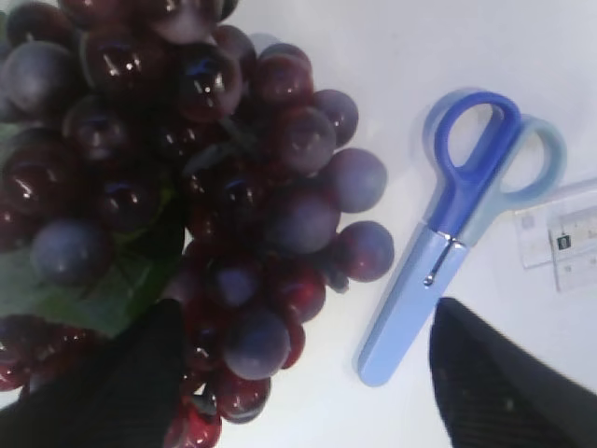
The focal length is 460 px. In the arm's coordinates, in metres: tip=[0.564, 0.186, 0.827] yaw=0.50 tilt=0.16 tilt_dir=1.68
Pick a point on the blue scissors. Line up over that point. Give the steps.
Blue scissors: pixel (458, 224)
Going straight down, the gripper lands at: (304, 309)
Error right in the picture: about 0.061 m
Error up in the picture: about 0.013 m
Picture right, in the arm's axes = (cos(yaw), sin(yaw)) = (cos(0.50), sin(0.50)) = (0.878, 0.479)
Picture up, in the arm's axes = (-sin(yaw), cos(yaw)) = (-0.479, 0.878)
Move = error right * picture right + error up * picture up = 0.061 * (0.878, 0.479) + 0.013 * (-0.479, 0.878) = (0.047, 0.041) m
Target = tip + move = (0.564, 0.186) + (0.047, 0.041) = (0.611, 0.227) m
Distance to move = sqrt(0.047^2 + 0.041^2) = 0.062 m
Lined up to begin with (within 0.02 m)? 0.062 >= 0.02, so no
